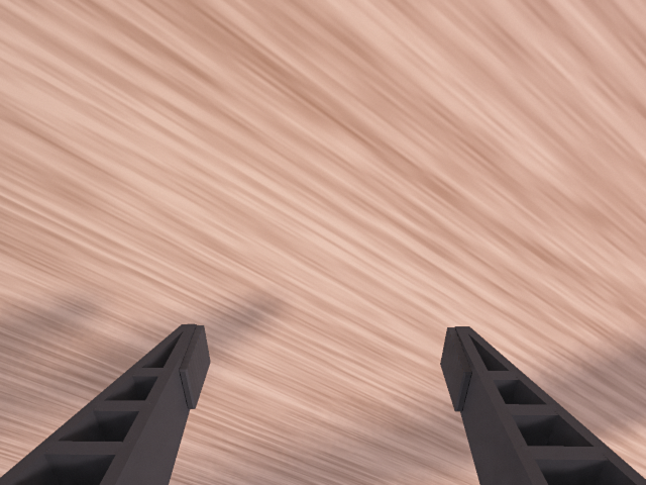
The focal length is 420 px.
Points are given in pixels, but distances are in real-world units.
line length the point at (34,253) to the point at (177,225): 6.8 cm
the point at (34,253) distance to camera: 18.6 cm
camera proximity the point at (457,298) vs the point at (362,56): the point at (362,56)
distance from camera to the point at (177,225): 17.7 cm
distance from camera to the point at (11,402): 24.8 cm
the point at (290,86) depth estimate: 14.5 cm
